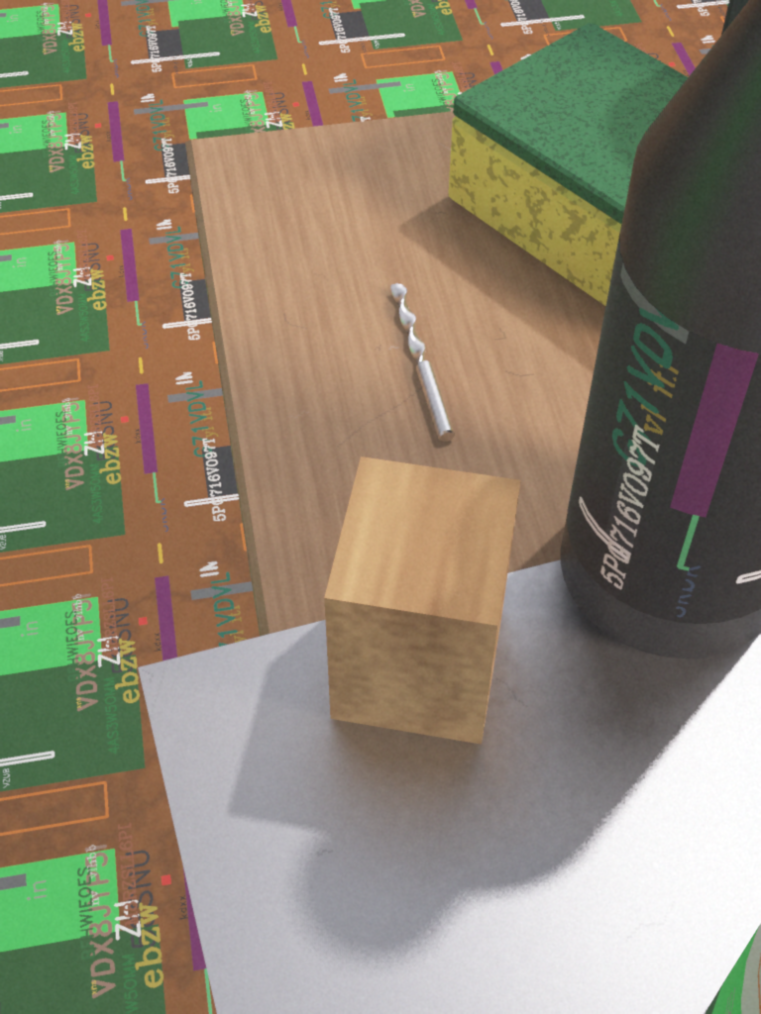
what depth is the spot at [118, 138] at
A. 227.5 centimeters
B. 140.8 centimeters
B
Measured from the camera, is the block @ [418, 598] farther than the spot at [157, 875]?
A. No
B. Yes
A
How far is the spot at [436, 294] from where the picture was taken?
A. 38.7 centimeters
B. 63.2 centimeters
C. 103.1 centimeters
A
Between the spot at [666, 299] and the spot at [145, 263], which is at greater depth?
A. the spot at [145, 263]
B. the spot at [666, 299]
A
